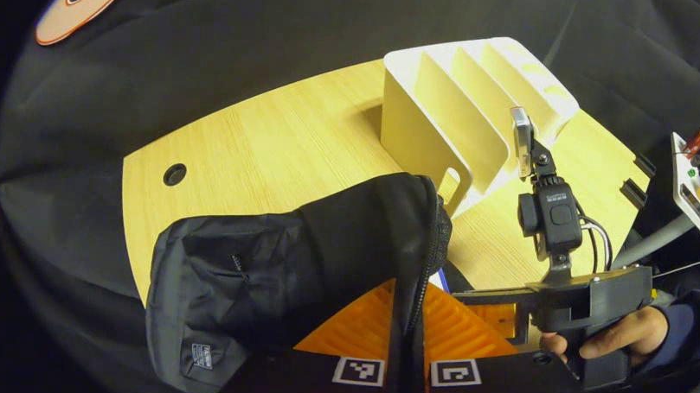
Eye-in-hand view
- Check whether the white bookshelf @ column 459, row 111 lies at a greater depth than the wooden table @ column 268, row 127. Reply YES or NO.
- NO.
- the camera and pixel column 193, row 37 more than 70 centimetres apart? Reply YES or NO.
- NO.
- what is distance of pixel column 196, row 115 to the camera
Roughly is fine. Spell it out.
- Fifty-four centimetres.
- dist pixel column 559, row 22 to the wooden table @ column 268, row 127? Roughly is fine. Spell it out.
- One hundred three centimetres.
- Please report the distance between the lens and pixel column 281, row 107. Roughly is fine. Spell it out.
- Fifty-eight centimetres.
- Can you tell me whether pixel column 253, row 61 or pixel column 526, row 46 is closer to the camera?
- Pixel column 253, row 61.
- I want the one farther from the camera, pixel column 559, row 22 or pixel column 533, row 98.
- Pixel column 559, row 22.
